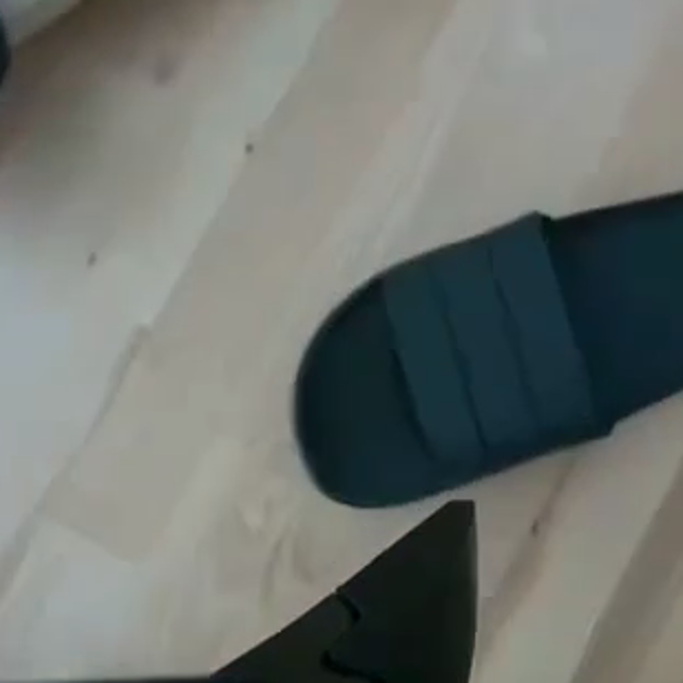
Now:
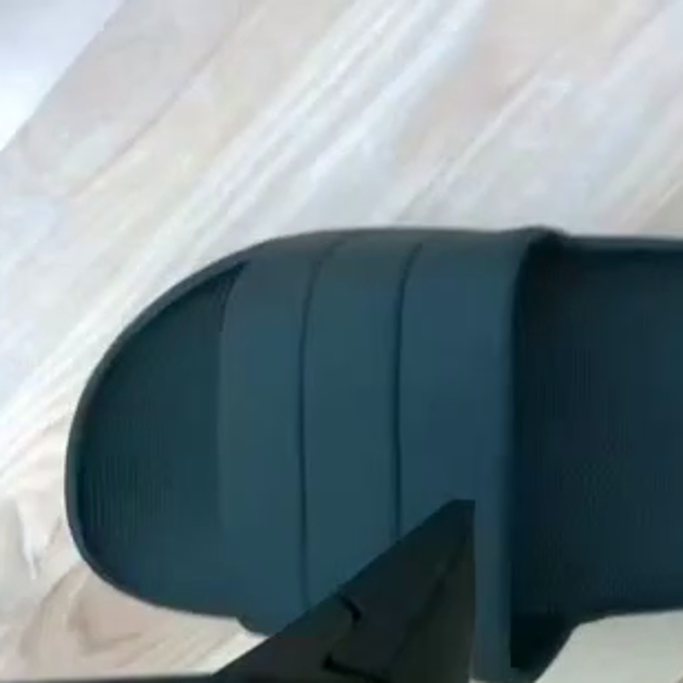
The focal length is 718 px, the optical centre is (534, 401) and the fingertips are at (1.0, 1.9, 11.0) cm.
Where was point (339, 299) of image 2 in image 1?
[452, 276]
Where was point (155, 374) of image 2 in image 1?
[343, 358]
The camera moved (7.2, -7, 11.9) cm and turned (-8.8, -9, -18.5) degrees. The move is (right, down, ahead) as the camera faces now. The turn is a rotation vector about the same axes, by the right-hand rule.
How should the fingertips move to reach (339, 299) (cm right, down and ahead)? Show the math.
Match in image 1: (452, 276)
Lens distortion: small
With the camera's turn undone = (452, 276) rotated by (8.8, 9, 18.5) degrees = (626, 158)
Disparity in x = 626 - 339 = 287 px
Pixels from centre = 626 - 534 = 92 px
Depth = (focal length * move right - pixels from centre * move ahead) / disparity = (718 * 7.2 - 92 * 11.9) / 287 = (5169.6 - 1094.8) / 287 = 4074.8 / 287 = 14.2 cm
Right of the camera = (x - centre x) * depth / focal length = (339 - 534) * 14.2 / 718 = -3.9 cm
Down from the camera = (y - centre y) * depth / focal length = (299 - 401) * 14.2 / 718 = -2.0 cm
From the fingertips = (right, down, depth) - fingertips = (-3.9, -2.0, 14.2) - (1.0, 1.9, 11.0) = (-4.9, -3.9, 3.2) cm
Between the fingers? no
